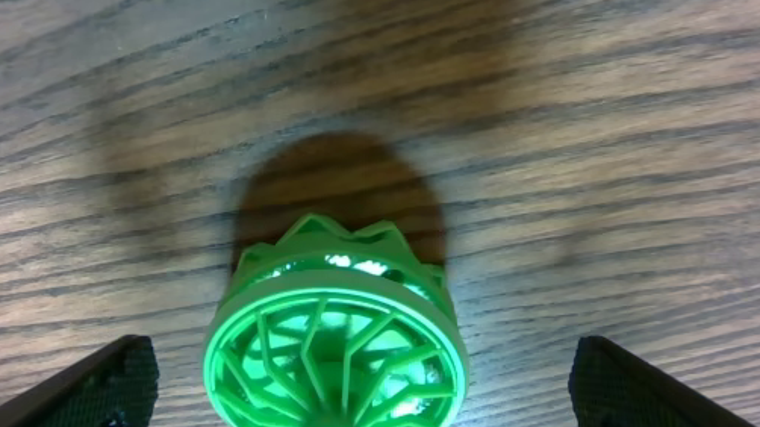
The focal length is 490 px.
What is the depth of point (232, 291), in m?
0.093
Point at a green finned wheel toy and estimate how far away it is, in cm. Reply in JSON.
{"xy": [338, 355], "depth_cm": 8.9}
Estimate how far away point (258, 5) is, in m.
0.084
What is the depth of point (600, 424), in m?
0.084
